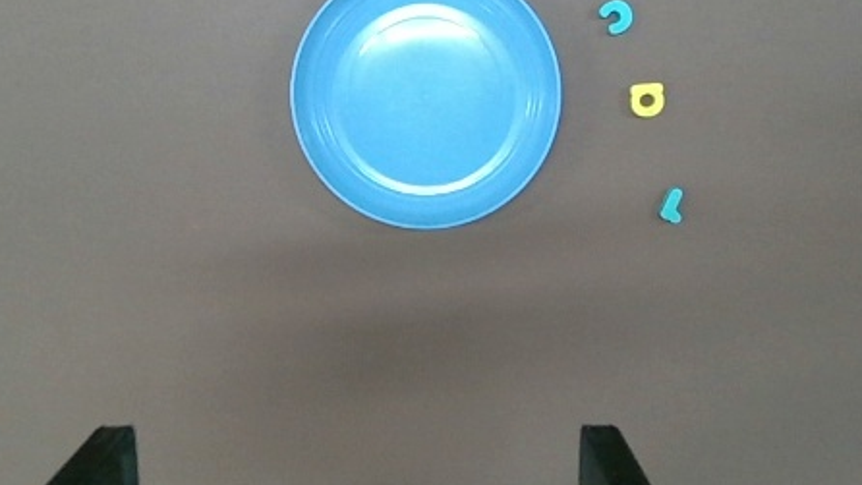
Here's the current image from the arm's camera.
the blue plate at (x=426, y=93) left/right of gripper ... right
forward gap from the jaw tips along the gripper's axis to the blue plate ... 407 mm
Own-frame vertical fingertip shift toward the blue plate ... up
